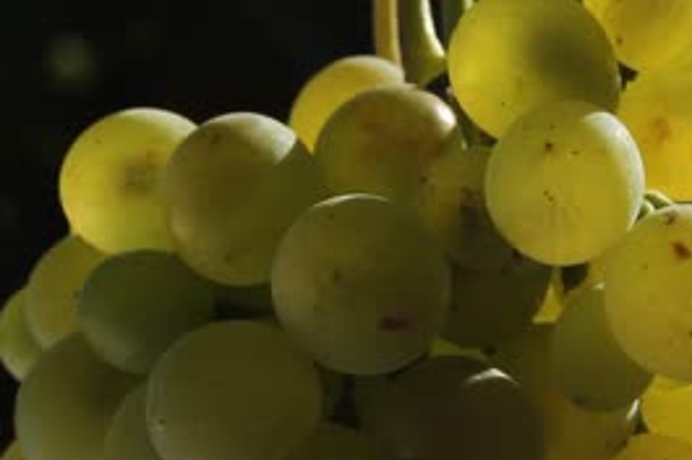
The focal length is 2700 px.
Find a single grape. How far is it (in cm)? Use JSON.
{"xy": [361, 286], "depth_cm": 22.1}
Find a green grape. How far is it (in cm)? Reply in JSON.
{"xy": [460, 437], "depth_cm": 22.3}
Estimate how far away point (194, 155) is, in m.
0.232
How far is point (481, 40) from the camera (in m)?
0.228
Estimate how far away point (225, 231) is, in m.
0.231
